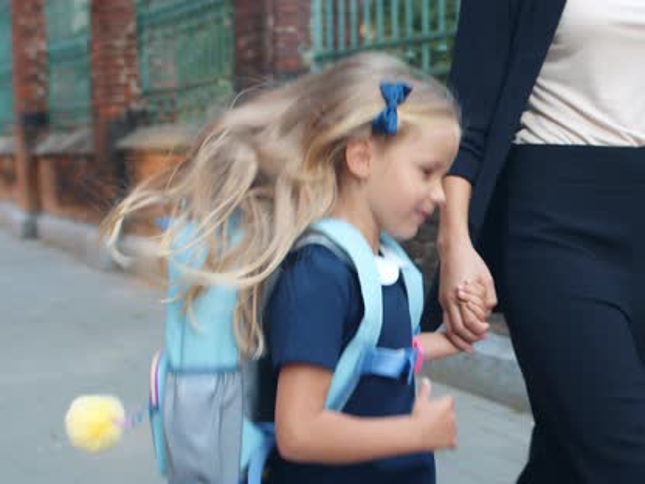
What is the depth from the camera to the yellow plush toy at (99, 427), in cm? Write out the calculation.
Opposite edges: (63, 422), (126, 422)
Physical size across the view ≈ 10.1 cm
Size in pixels = 126 - 63 = 63 px
Focal length ≈ 1100 px
Distance = focal length · physical size / size in pixels = 1100 · 10.1 / 63 = 176.3 cm
